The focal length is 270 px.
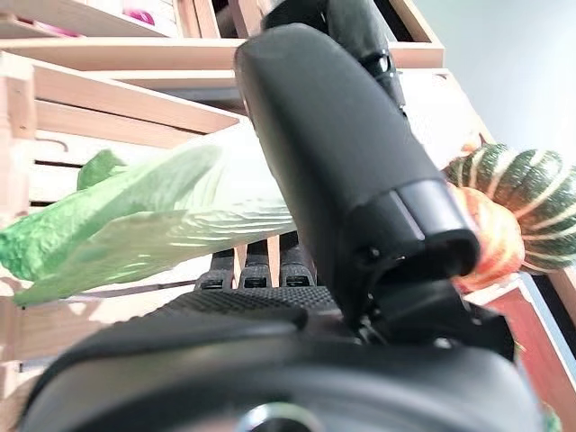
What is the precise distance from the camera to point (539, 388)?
0.470m

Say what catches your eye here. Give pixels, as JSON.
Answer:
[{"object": "leaves", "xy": [152, 216]}]

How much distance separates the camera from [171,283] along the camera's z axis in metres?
0.434

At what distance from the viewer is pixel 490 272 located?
1.093 feet

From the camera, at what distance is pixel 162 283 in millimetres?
423

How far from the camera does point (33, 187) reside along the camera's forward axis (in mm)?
393

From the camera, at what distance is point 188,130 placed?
517mm
